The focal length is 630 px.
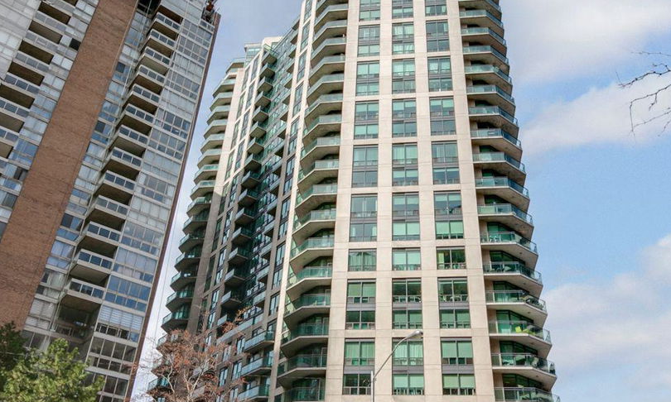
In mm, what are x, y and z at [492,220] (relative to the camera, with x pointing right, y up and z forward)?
(12367, -1462, 49046)

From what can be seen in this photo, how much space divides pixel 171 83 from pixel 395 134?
22.6 meters

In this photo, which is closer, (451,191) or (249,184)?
(451,191)

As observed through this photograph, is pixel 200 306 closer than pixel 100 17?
No

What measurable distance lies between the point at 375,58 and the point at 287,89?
16476 mm

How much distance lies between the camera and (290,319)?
1942 inches

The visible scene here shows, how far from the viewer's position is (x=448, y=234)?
4723 cm

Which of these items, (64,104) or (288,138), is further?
(288,138)

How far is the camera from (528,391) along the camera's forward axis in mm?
42182

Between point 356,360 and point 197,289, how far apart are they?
33032 millimetres

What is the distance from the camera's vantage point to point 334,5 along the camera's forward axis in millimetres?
64086

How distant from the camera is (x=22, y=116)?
49946 mm

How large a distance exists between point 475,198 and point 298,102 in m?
25.2

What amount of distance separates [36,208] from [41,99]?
1016 centimetres

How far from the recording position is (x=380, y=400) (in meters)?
41.8

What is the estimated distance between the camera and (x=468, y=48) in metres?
57.8

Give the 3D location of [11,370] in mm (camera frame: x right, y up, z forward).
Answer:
(-14918, -7760, 29394)

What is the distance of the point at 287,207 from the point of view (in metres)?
59.9

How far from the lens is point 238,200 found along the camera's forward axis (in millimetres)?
69516

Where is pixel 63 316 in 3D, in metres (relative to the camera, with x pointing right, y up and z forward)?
(-20.28, -8.56, 47.44)

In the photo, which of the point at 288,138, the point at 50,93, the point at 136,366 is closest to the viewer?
the point at 136,366

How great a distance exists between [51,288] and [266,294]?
1811 centimetres

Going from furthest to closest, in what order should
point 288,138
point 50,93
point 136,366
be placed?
point 288,138, point 50,93, point 136,366
